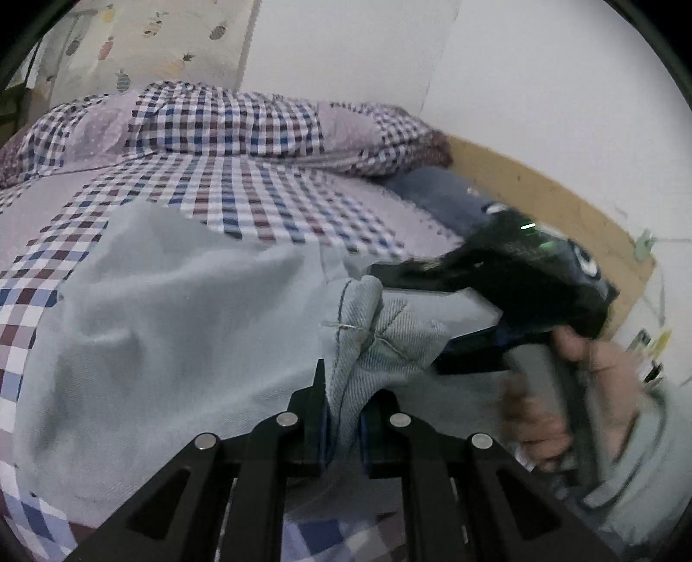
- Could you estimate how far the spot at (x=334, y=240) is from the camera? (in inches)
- The spot at (x=334, y=240) is at a depth of 17.2 in.
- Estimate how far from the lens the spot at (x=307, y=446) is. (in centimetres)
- Measured from the camera, the spot at (x=307, y=446) is 6.9 cm away.
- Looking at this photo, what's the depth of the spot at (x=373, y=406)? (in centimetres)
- From the viewpoint of this photo, the spot at (x=373, y=406) is 9.0 cm away.
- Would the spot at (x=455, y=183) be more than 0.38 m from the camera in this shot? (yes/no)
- yes
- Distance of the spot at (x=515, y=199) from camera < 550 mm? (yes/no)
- no
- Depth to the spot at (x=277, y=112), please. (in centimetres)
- The spot at (x=277, y=112) sits 72.8 cm from the camera.
